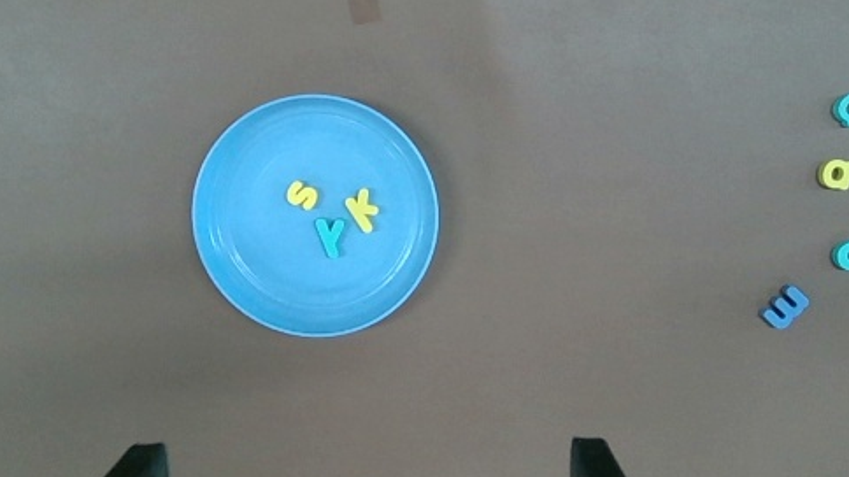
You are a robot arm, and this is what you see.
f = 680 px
Before I do anything, I need to know how wide the blue plate at (x=288, y=255) is.
Answer:
19.6cm
the depth at the blue plate at (x=288, y=255)?
Answer:
56.7cm
